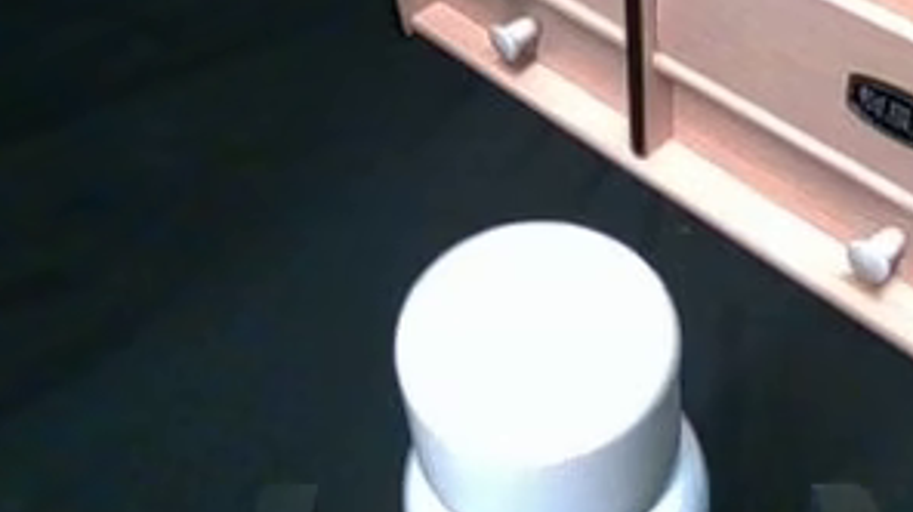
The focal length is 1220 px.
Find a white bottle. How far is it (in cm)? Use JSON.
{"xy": [553, 470], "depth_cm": 14.3}
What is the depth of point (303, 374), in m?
0.33
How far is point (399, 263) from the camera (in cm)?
35.2
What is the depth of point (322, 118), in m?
0.40
